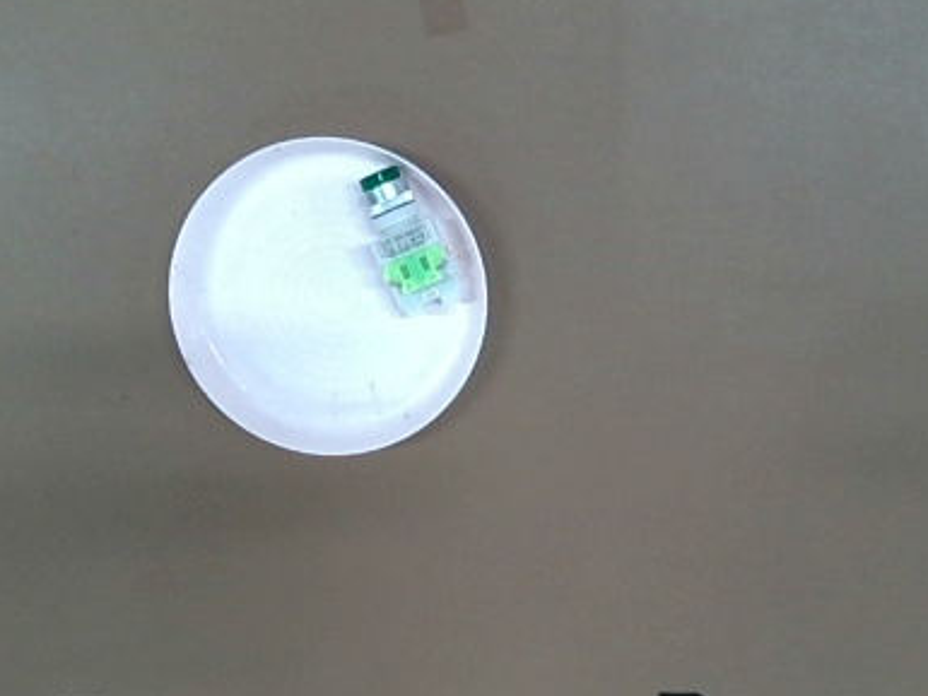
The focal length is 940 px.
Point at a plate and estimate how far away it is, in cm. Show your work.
Position in the image: (297, 340)
Endpoints: (169, 296), (485, 296)
Apparent span = 485 - 169 = 316 px
Physical span ≈ 18.4 cm
Distance from the camera = focal length · physical span / apparent span = 940 · 18.4 / 316 = 54.7 cm
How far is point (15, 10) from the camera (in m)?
0.532
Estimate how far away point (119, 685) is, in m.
0.615
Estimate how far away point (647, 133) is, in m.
0.523
